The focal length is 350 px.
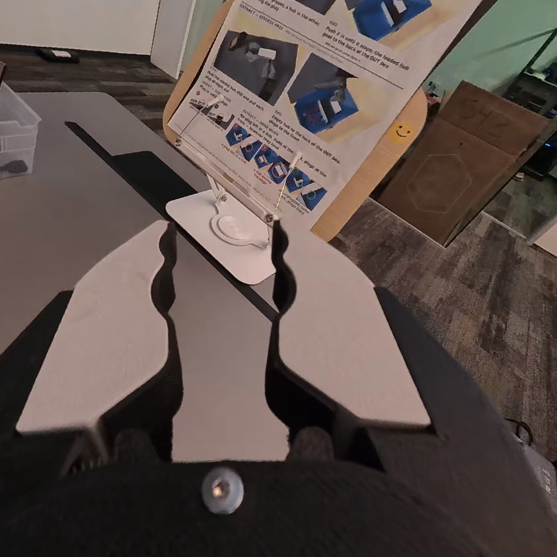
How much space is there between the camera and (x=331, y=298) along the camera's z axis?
94 millimetres

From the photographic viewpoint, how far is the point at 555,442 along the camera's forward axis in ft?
5.86

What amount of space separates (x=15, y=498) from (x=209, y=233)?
0.57 m

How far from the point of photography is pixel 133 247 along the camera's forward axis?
10.5 centimetres

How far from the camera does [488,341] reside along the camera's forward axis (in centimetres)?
212.9

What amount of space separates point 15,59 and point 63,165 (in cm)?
263.7

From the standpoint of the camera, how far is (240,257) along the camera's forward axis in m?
0.60

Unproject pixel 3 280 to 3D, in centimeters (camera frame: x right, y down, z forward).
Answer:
(-33.6, 0.2, 38.5)

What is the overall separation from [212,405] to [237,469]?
1.250ft

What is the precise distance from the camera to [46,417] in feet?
0.20

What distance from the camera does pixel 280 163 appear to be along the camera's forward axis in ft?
1.52

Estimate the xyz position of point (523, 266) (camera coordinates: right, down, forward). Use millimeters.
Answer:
(1881, -127, 3114)

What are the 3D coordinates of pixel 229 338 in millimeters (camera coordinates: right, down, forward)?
(-72, 78, 483)

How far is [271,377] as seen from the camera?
79mm

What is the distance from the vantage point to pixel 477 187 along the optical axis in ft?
8.15

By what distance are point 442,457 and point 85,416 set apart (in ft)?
0.20
